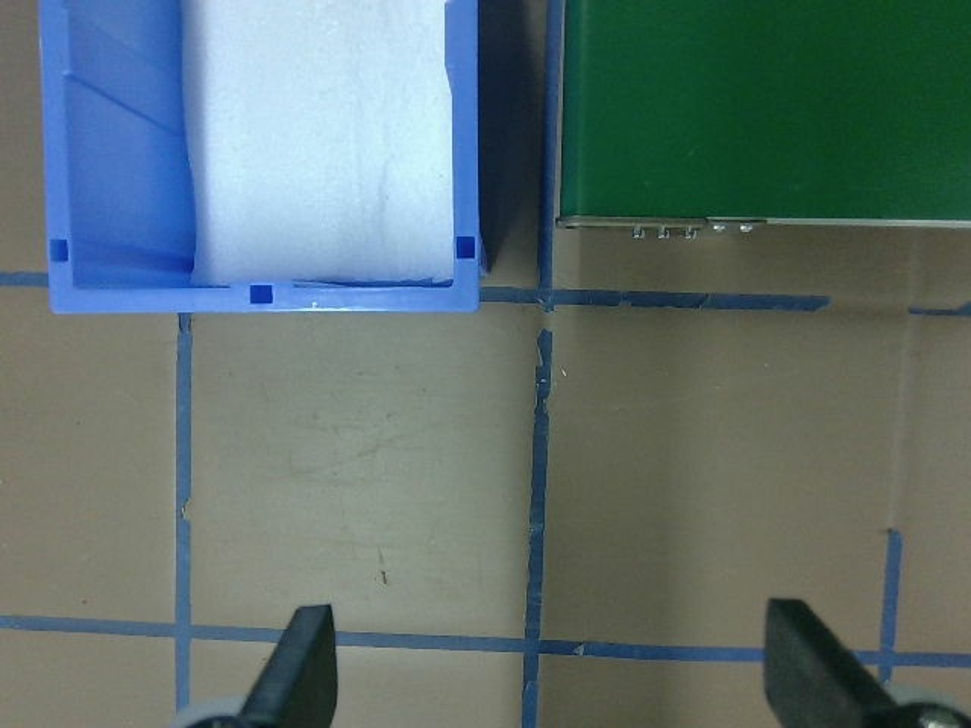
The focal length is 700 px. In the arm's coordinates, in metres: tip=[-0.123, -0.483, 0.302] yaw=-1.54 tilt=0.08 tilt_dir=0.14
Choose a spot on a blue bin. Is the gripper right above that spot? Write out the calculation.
Blue bin: pixel (119, 181)
Spot straight below the gripper: (517, 437)
Error right in the image: about -0.204 m
Error up in the image: about 0.152 m
Image right, in the arm's axes = (cos(yaw), sin(yaw)) = (cos(-1.54), sin(-1.54)) = (0.031, -1.000)
Image up, in the arm's axes = (-sin(yaw), cos(yaw)) = (1.000, 0.031)
Move = error right * image right + error up * image up = -0.204 * (0.031, -1.000) + 0.152 * (1.000, 0.031) = (0.146, 0.209) m
Goal = tip + move = (-0.123, -0.483) + (0.146, 0.209) = (0.023, -0.274) m
Distance to move = sqrt(0.146^2 + 0.209^2) = 0.255 m
Lined up (within 0.02 m)? 0.255 >= 0.02, so no
